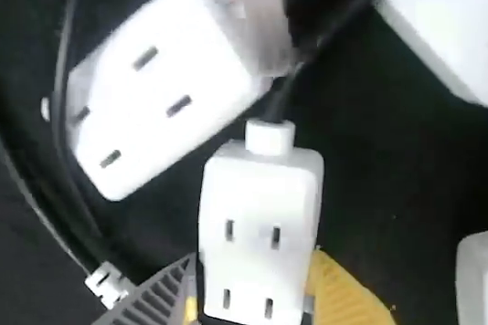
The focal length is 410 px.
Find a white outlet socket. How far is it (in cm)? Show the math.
Position in the image: (260, 218)
Edges: (198, 217), (316, 231)
Size in pixels = sqrt((316 - 198)^2 + (231 - 217)^2) = 119 px
Actual size: about 3.1 cm
Distance from the camera = focal length * actual size / size in pixels = 410 * 3.1 / 119 = 10.7 cm
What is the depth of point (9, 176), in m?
0.13
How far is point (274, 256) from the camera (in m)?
0.11
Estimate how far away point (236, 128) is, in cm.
11.8
